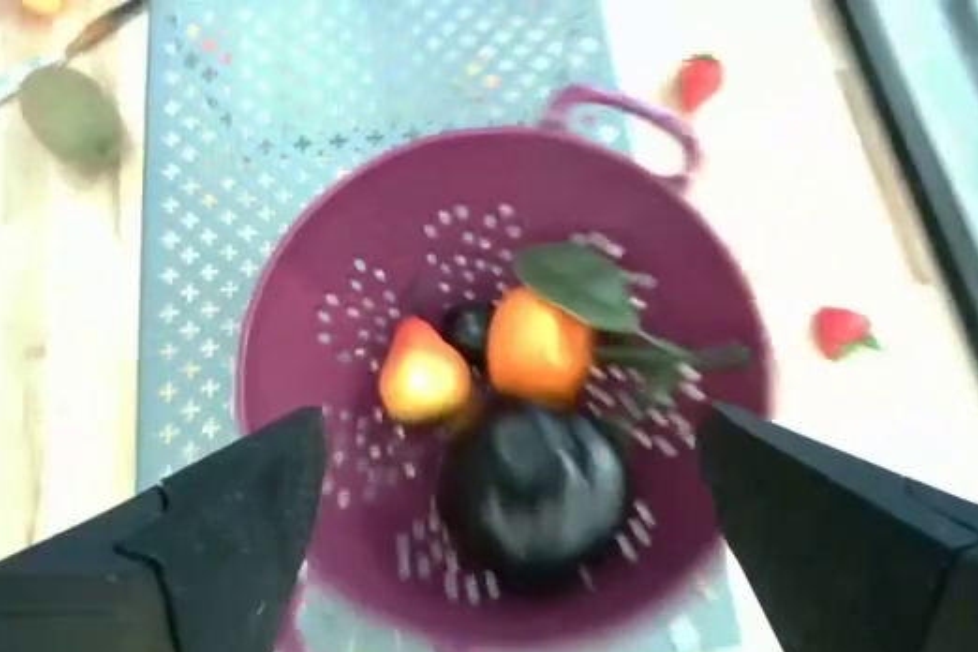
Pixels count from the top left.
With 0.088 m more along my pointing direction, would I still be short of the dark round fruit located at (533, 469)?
nope
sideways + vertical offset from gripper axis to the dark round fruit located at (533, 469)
right by 0.007 m; down by 0.038 m
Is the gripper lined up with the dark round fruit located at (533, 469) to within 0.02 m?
nope
